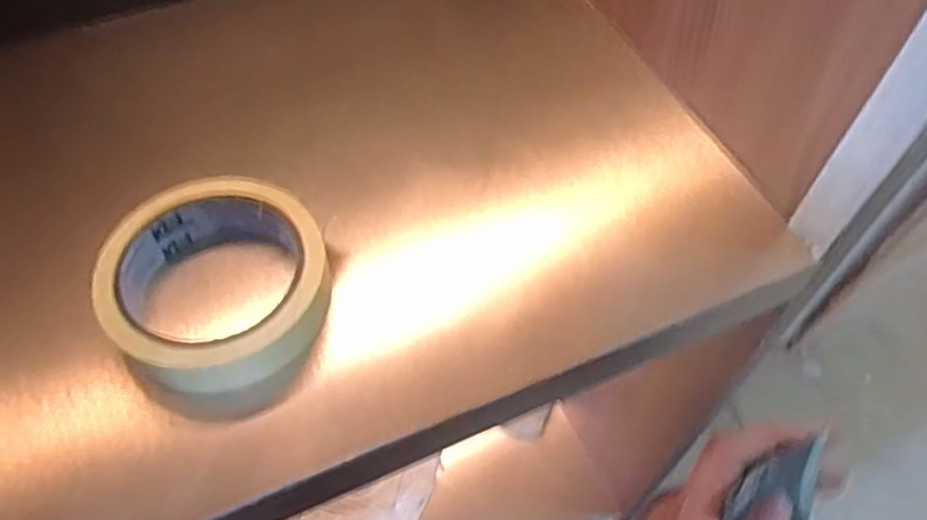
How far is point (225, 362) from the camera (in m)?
0.294
